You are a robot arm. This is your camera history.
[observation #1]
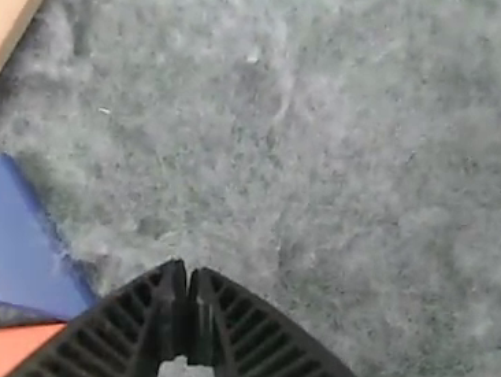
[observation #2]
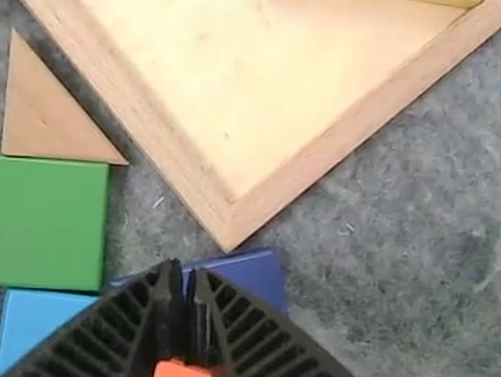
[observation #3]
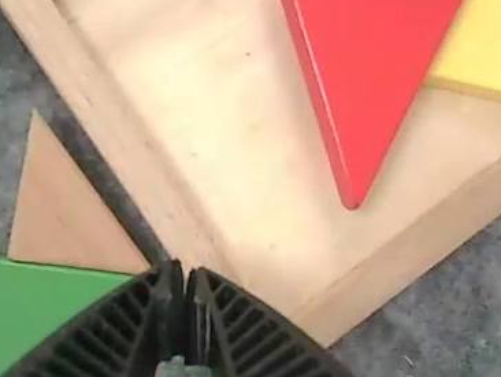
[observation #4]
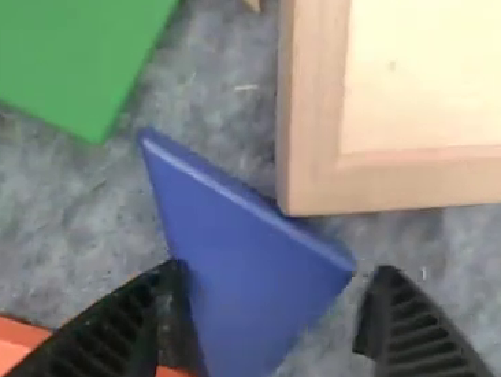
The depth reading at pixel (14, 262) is 12 cm.
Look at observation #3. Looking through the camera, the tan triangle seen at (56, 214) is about 15 cm away.
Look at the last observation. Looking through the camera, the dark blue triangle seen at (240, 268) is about 13 cm away.
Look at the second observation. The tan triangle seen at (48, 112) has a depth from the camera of 18 cm.
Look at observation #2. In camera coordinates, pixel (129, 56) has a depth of 19 cm.
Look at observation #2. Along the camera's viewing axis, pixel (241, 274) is 19 cm out.
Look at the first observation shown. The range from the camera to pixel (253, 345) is 11 cm.
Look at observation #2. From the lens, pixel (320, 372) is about 10 cm away.
